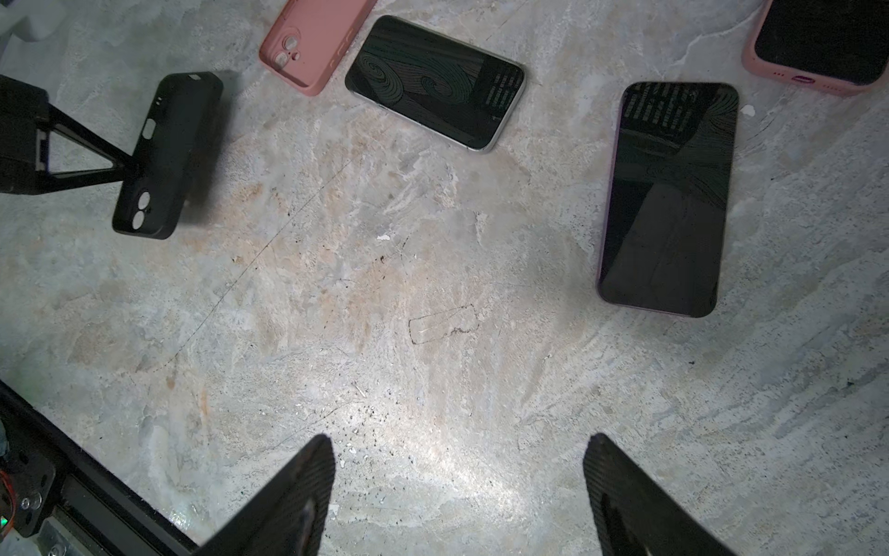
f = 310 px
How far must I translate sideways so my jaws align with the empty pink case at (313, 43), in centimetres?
left: 13.0

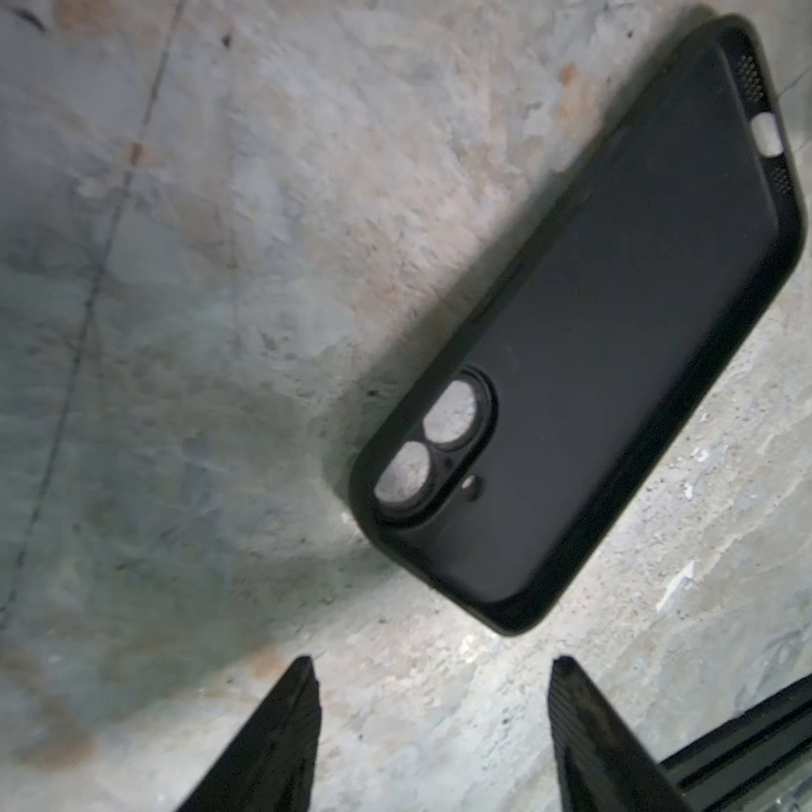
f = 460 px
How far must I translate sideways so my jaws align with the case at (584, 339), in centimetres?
right: 4.3

